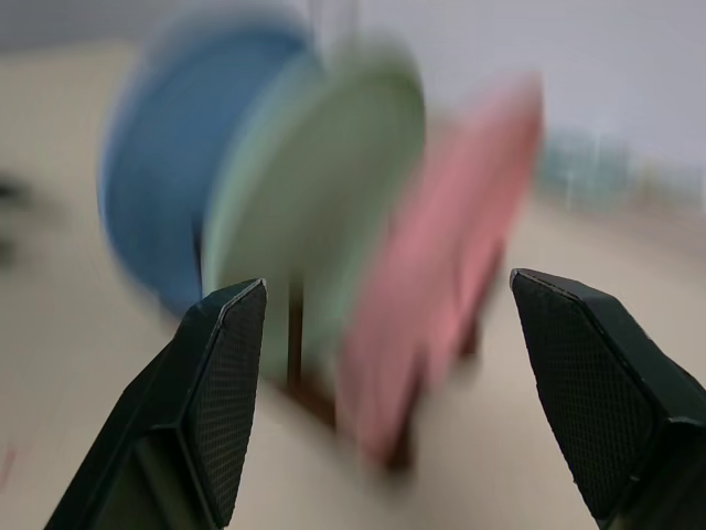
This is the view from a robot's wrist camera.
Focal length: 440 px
depth to the point at (525, 298) - 0.096 m.
depth reading for the point at (395, 138) - 0.251 m.
3D dist the point at (365, 126) to the point at (199, 314) - 0.172 m.
farther from camera (the point at (203, 509) vs the point at (249, 405)) - The point at (249, 405).
